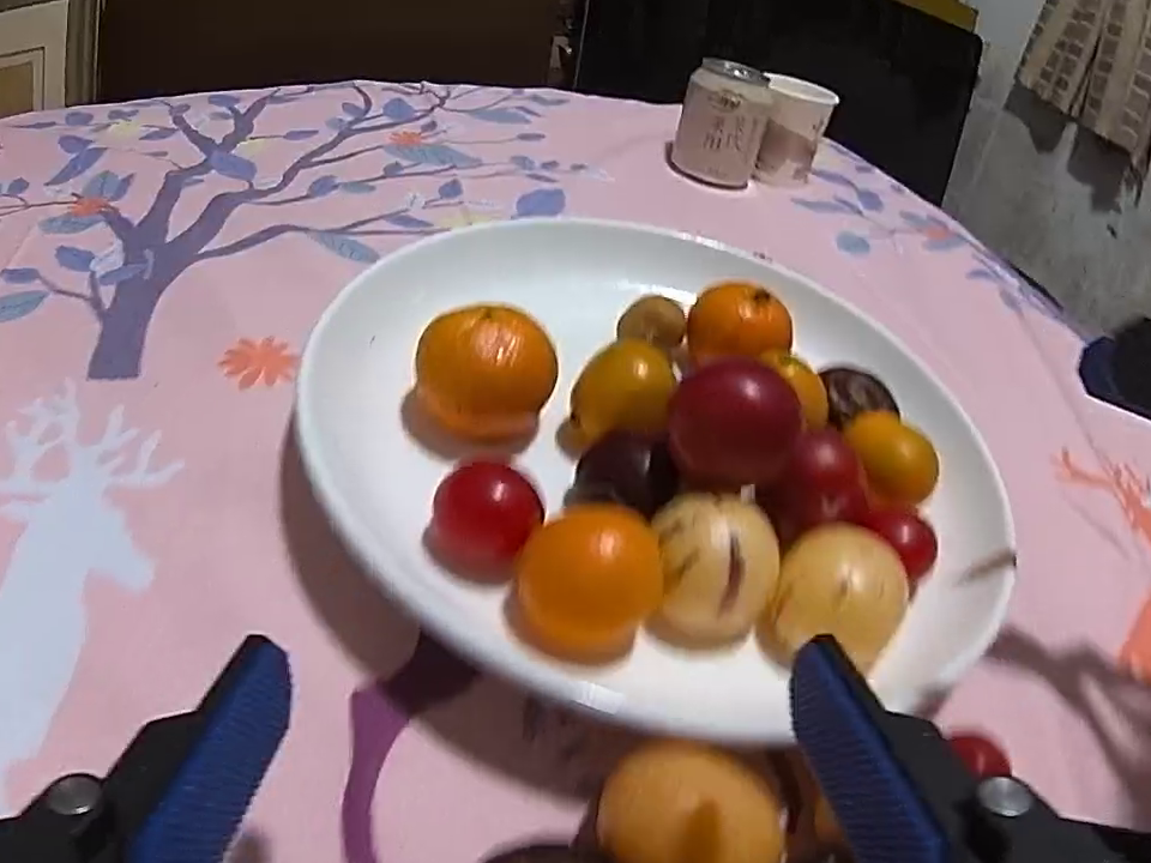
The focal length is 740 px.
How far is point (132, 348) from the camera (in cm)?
27.0
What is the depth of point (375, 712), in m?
0.178
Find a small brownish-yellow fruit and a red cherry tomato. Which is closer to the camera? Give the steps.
Small brownish-yellow fruit: at (692, 825), depth ≈ 13.7 cm
Red cherry tomato: at (486, 511), depth ≈ 19.5 cm
Comparison: 13.7 < 19.5
Answer: small brownish-yellow fruit
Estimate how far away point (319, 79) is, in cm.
115.0
